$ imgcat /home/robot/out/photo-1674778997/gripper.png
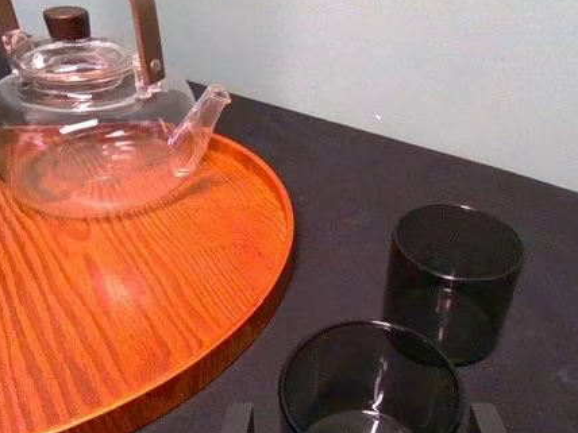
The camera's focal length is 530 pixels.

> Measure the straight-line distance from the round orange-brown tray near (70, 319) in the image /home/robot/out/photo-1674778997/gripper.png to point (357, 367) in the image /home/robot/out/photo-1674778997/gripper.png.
16.4 cm
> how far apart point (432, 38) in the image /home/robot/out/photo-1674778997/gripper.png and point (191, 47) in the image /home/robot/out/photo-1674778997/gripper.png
28.6 cm
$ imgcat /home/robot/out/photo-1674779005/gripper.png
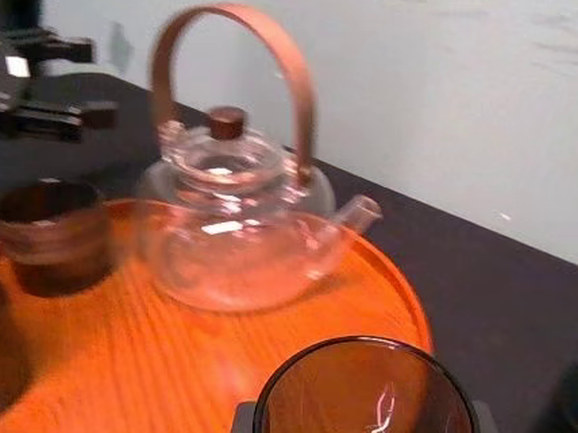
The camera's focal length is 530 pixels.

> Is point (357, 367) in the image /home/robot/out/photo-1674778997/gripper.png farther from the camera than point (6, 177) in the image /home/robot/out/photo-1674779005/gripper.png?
no
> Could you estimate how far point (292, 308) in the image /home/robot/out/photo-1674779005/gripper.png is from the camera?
36.8 cm
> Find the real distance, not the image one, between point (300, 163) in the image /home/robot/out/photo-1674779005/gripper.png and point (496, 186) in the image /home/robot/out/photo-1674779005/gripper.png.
22.5 cm
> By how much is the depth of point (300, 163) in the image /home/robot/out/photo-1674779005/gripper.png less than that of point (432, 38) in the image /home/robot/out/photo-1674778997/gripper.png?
11.2 cm
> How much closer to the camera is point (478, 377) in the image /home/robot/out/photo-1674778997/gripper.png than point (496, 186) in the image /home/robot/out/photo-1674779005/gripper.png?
21.5 cm
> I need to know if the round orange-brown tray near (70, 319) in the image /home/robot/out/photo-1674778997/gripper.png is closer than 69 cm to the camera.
yes
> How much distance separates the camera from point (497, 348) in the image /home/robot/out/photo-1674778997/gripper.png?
26.8 cm
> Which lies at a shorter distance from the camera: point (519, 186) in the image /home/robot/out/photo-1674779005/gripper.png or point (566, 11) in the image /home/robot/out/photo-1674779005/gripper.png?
point (566, 11) in the image /home/robot/out/photo-1674779005/gripper.png
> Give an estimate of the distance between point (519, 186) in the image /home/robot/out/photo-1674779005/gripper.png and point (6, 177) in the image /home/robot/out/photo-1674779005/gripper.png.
49.2 cm
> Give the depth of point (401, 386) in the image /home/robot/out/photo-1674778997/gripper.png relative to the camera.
21.7 cm
